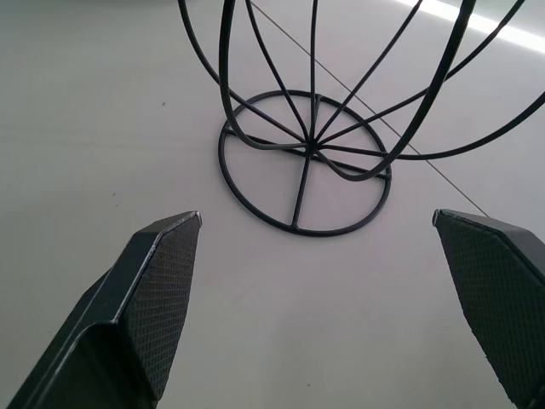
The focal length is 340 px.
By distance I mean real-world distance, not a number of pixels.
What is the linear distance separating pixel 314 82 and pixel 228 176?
0.422 feet

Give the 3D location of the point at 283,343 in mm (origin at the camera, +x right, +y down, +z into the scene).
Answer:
(8, 71, 169)

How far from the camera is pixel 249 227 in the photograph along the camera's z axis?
212 mm

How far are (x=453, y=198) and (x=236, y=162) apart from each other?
168 mm

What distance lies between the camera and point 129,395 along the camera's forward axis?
6.4 centimetres

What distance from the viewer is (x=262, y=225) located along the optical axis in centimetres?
21.4

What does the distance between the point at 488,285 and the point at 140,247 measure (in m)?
0.08

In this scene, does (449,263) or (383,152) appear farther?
(383,152)

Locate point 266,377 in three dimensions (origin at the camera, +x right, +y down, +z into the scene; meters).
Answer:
(-0.001, 0.082, 0.157)

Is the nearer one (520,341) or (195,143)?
(520,341)

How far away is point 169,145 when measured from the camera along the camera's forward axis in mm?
235

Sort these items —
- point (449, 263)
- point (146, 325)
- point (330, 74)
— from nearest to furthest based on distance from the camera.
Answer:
1. point (146, 325)
2. point (449, 263)
3. point (330, 74)

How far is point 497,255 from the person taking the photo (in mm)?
72

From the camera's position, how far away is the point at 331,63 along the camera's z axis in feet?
1.06

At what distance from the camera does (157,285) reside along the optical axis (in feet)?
0.23

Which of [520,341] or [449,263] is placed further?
[449,263]

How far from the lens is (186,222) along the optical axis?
3.58 inches

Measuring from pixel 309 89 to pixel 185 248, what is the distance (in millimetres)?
241

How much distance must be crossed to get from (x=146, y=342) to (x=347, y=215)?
183 mm

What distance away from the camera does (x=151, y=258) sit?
67mm

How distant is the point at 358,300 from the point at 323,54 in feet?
0.80

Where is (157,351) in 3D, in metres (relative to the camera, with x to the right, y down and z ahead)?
(-0.023, 0.030, 0.069)

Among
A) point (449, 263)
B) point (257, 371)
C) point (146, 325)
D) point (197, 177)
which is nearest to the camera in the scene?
point (146, 325)
